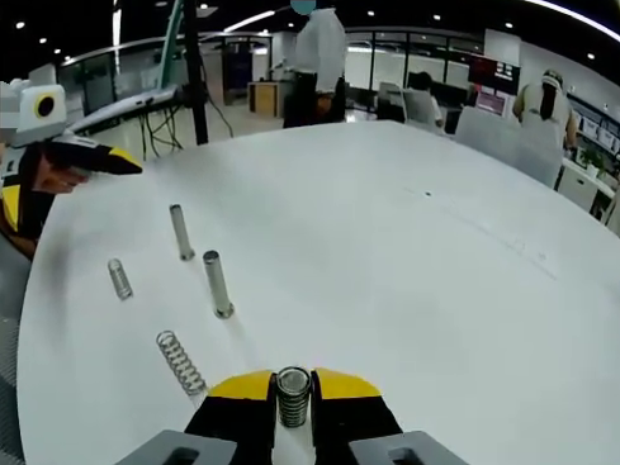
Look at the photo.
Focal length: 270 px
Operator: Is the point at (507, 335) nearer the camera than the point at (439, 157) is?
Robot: yes
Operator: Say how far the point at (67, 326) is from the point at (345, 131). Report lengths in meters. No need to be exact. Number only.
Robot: 0.84
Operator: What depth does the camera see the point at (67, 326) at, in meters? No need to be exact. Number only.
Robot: 0.16
